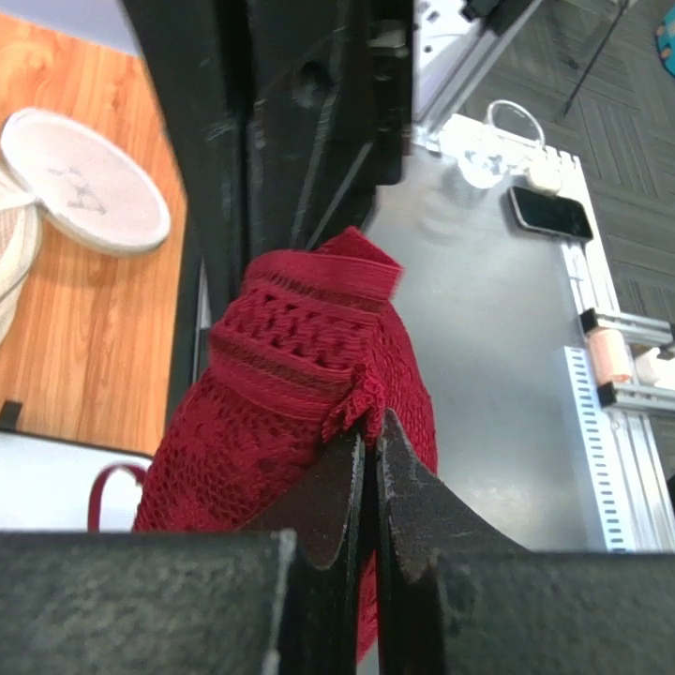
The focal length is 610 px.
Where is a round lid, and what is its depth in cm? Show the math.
Pixel: (100, 198)
Opposite edges: (15, 113), (151, 249)
Apparent size = sqrt((151 - 15)^2 + (249 - 113)^2) = 192 px
Real size ≈ 16.0 cm
Distance = focal length * real size / apparent size = 610 * 16.0 / 192 = 50.8 cm
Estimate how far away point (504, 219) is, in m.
0.861
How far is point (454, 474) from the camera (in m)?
0.644
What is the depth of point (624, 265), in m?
2.348
